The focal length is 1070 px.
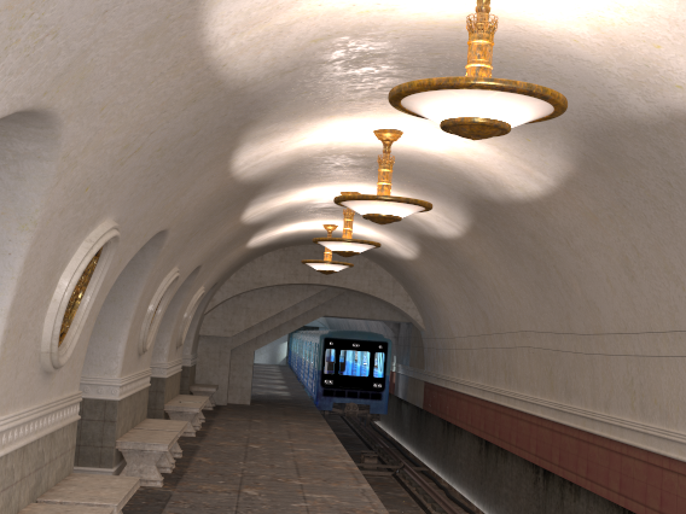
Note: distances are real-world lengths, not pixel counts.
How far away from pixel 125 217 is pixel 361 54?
235 centimetres

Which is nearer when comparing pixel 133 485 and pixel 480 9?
pixel 480 9

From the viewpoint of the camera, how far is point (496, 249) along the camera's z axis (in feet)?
48.3

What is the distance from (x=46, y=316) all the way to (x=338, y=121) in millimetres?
3830

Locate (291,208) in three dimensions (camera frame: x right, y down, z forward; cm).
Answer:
(-81, -78, 1698)

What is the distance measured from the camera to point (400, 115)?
1010 cm

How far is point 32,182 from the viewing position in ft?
19.4

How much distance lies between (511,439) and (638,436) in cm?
569

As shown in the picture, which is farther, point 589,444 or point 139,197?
point 589,444

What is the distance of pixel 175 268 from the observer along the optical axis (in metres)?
14.0

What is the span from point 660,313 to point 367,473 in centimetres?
1470

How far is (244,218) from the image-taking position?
15.7m

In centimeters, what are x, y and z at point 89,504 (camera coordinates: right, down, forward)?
(-191, 188, 809)

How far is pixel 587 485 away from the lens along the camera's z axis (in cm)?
1277

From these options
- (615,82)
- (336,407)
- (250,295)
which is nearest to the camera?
(615,82)

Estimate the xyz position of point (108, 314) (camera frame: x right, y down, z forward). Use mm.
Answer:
(-2703, 660, 12314)

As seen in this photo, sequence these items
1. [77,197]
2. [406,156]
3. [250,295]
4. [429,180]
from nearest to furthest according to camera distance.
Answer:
[77,197]
[406,156]
[429,180]
[250,295]

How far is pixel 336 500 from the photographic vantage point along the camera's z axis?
1243 centimetres

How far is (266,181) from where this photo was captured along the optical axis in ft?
42.5

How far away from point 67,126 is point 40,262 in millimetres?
1488

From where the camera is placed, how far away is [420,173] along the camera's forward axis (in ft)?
42.9

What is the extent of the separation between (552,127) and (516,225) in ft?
13.1

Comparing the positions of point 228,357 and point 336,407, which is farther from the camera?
point 336,407
